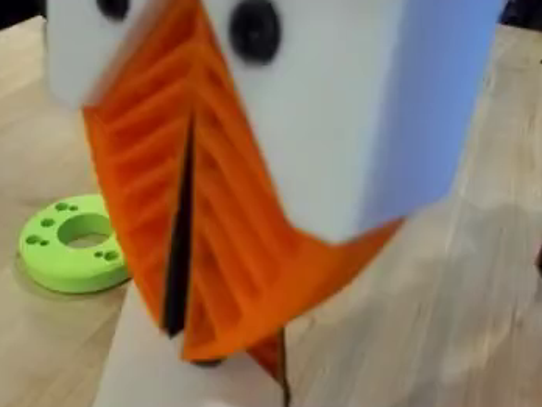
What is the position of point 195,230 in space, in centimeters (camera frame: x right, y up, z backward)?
(-1.7, -0.6, -13.2)

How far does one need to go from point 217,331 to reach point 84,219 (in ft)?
1.01

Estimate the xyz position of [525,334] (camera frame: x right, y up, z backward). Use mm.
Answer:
(170, -88, -375)

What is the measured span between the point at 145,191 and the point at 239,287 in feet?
0.12

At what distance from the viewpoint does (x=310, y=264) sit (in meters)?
0.11

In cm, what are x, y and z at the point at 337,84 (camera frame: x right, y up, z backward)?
(1.0, 1.8, -8.8)

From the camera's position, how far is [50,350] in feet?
1.12

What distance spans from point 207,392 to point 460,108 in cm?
8.3

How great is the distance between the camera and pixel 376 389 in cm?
33.3

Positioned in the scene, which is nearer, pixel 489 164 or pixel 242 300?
pixel 242 300

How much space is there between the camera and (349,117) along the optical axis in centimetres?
8.9

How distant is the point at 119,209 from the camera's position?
0.490 ft

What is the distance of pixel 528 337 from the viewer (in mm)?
373

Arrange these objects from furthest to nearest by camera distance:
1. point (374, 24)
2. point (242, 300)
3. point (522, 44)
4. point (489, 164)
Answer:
point (522, 44) → point (489, 164) → point (242, 300) → point (374, 24)

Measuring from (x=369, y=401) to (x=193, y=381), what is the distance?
0.701 ft

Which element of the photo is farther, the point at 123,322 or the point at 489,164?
the point at 489,164

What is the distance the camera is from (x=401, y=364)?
1.144 ft

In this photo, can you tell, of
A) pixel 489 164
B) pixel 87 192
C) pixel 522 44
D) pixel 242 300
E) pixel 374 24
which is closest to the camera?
pixel 374 24

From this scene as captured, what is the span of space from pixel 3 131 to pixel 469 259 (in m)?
0.43

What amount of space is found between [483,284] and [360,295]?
0.10 meters

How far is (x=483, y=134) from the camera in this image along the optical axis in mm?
597

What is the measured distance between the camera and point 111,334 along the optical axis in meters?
0.35

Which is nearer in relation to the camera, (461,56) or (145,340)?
(461,56)
